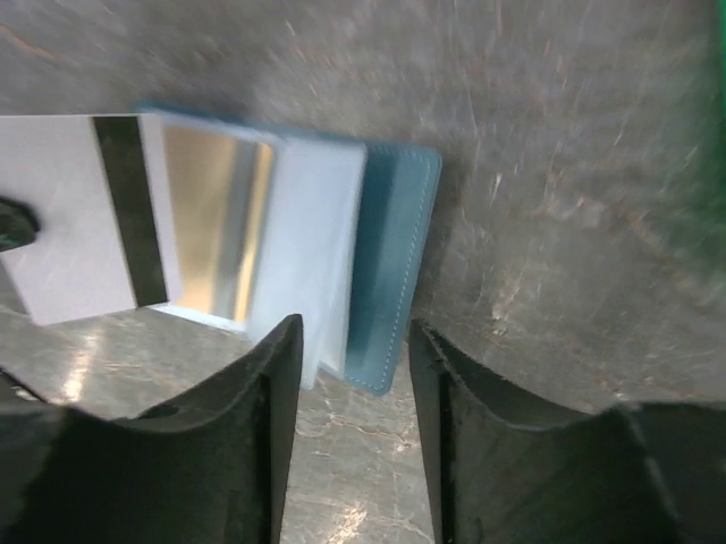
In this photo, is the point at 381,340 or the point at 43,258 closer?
the point at 43,258

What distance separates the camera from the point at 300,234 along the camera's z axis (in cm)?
20.0

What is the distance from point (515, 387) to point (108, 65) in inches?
9.63

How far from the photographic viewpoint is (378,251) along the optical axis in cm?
19.8

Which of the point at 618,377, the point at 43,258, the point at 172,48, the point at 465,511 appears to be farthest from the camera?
the point at 172,48

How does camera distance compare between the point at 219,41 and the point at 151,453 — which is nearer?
the point at 151,453

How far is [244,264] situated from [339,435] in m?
0.099

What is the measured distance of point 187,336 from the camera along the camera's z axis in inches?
9.36

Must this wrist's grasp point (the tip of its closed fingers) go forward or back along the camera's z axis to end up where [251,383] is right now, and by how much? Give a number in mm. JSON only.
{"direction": "back", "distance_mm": 60}

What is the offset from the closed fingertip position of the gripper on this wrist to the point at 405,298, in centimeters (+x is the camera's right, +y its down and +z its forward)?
(2.2, -0.6, 5.0)

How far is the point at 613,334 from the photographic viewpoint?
19.0 centimetres

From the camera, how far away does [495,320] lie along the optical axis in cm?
20.0

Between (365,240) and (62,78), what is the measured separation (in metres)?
0.183

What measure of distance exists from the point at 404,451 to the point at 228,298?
115mm

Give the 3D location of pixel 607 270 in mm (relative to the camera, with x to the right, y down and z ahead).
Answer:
(104, -1, 187)

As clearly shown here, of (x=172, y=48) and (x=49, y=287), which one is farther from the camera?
(x=172, y=48)

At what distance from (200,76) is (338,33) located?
0.232 ft

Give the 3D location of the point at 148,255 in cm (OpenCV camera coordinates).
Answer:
(-7.2, -0.6, 15.0)

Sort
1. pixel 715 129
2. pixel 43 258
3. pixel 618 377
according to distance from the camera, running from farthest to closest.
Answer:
1. pixel 618 377
2. pixel 715 129
3. pixel 43 258

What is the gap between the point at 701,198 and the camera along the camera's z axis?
175 mm

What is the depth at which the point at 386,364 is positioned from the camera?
206mm

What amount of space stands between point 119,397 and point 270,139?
0.172 m

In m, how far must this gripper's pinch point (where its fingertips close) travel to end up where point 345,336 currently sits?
0.055

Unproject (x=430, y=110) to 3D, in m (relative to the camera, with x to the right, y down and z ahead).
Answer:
(0.030, -0.071, 0.192)

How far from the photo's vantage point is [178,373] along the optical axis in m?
0.243

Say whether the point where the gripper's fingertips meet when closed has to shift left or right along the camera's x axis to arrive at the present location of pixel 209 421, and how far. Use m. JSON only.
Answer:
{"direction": "left", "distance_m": 0.021}

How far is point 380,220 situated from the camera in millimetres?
196
